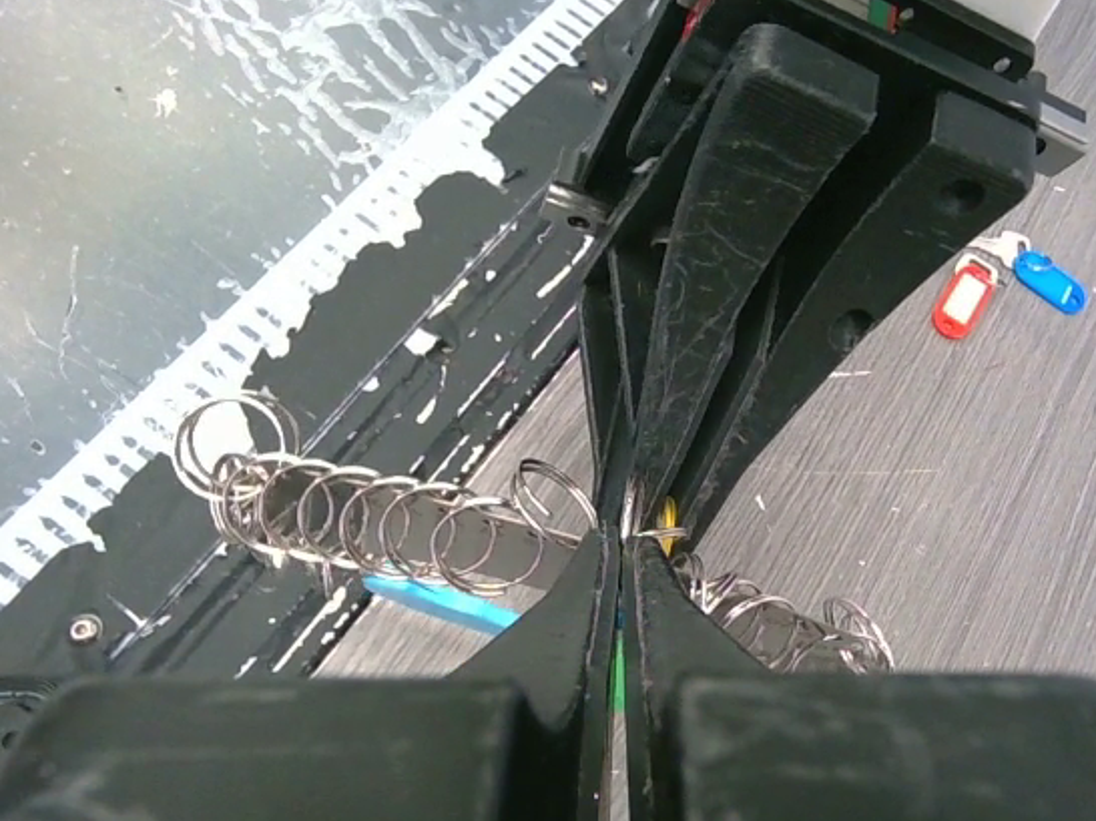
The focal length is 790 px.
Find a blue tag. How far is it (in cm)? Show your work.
Location: (1036, 271)
Edge pixels: (1018, 255), (1081, 309)
Size in pixels = sqrt((1081 - 1018)^2 + (309 - 255)^2) = 83 px
Real size ≈ 4.9 cm
Distance from the camera = focal length * real size / size in pixels = 790 * 4.9 / 83 = 46.6 cm
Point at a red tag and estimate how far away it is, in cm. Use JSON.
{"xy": [966, 298], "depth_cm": 43.6}
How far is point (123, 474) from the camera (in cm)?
32.0
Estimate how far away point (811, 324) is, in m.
0.154
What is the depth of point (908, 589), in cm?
38.4
